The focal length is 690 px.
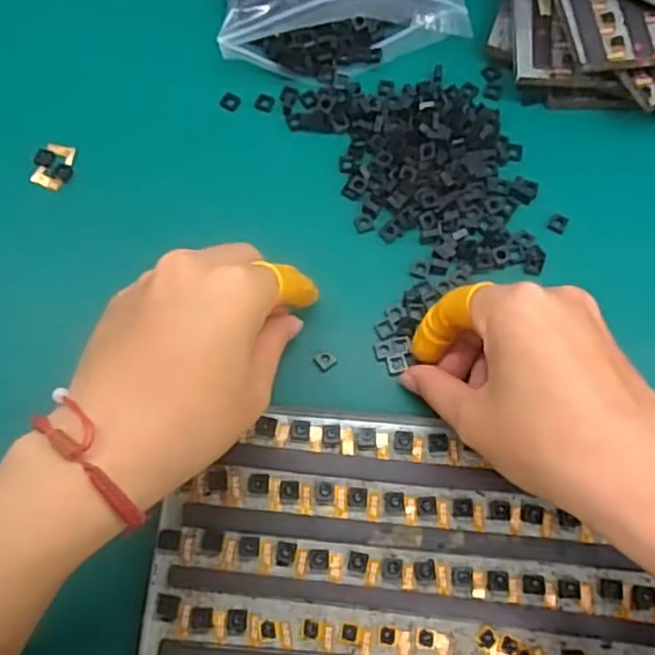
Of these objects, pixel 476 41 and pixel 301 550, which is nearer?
pixel 301 550

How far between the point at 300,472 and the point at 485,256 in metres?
0.14

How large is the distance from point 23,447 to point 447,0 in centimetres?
32.6

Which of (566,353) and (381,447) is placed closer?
(566,353)

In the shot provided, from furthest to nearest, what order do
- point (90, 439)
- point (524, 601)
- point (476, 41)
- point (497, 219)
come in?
point (476, 41)
point (497, 219)
point (524, 601)
point (90, 439)

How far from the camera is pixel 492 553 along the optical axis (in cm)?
30.4

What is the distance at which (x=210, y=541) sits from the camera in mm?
305

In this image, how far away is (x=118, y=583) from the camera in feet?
0.93

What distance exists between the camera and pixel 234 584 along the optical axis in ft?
0.98

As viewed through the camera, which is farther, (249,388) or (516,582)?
(516,582)

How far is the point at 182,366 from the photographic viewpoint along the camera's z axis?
0.25m

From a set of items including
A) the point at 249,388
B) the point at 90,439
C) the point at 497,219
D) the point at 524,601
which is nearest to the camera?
the point at 90,439

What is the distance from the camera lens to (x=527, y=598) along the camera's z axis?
298 mm

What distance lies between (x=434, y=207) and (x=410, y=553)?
17.4cm

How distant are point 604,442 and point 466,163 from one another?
18.4 cm

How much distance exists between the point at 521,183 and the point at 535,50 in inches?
3.19

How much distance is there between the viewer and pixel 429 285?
35.1 cm

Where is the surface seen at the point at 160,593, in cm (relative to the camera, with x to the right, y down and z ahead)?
(-7.2, 11.6, 29.6)

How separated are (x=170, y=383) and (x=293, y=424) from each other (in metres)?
0.09

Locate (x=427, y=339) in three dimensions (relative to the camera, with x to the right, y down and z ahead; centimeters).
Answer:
(4.6, 0.6, 32.0)

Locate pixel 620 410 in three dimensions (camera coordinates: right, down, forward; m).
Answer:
(0.103, 0.030, 0.242)

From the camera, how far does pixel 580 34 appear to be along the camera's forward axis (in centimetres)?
36.8

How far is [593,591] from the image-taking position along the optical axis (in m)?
0.30
